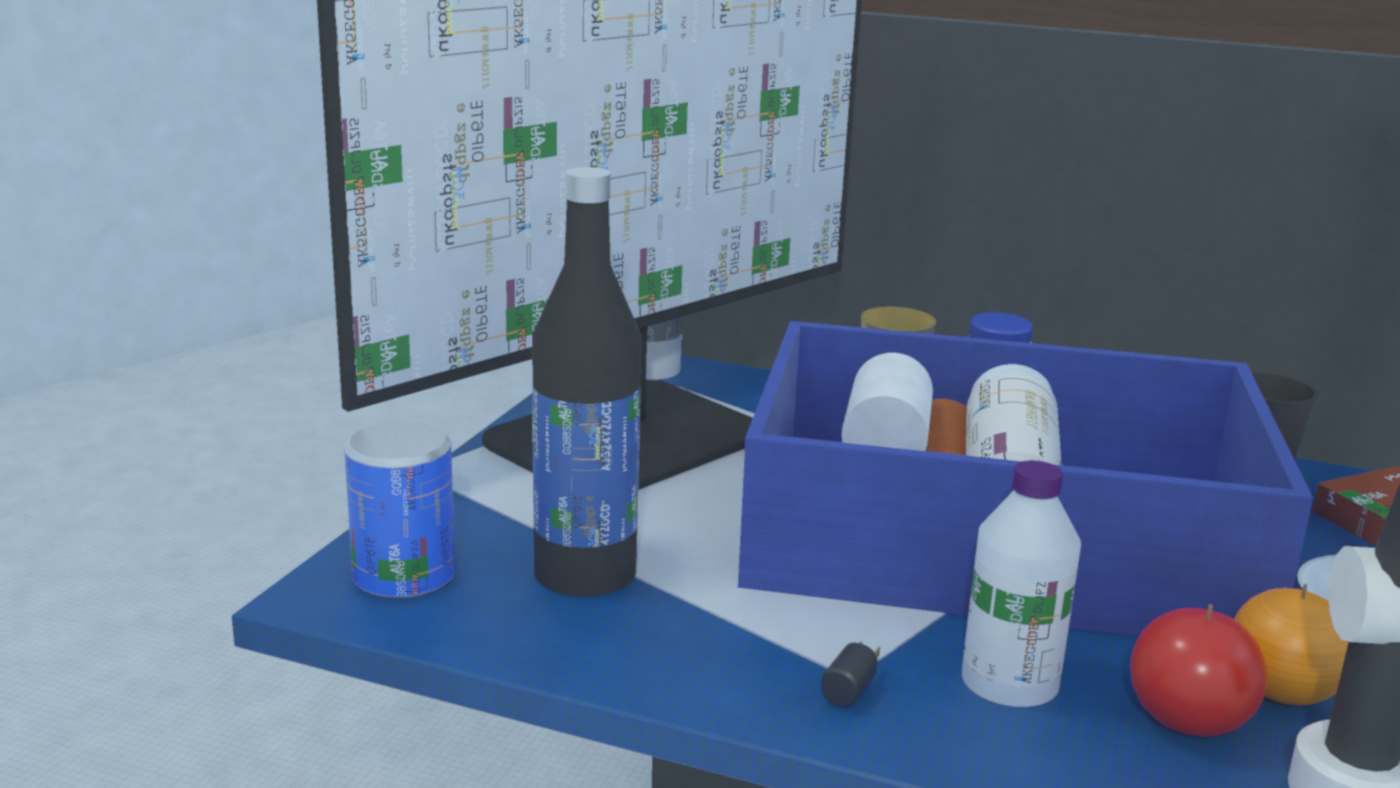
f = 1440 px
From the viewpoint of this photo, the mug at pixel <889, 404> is one hundred nine centimetres away.
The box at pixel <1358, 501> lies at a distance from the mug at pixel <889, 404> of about forty-one centimetres.
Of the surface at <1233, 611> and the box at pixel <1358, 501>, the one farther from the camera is the box at pixel <1358, 501>.
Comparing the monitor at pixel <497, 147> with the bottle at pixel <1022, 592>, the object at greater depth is the monitor.
